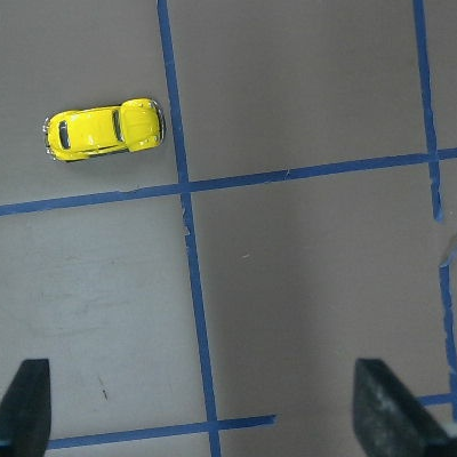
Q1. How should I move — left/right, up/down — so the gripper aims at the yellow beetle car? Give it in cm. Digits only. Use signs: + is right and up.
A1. (-4.0, +7.4)

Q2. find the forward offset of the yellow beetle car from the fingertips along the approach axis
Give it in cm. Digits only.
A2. 33.4

